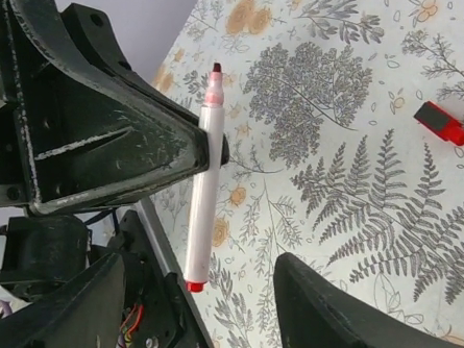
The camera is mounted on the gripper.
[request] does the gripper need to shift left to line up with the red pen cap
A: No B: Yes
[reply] A
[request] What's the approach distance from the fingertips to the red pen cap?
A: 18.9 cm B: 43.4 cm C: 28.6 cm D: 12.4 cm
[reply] D
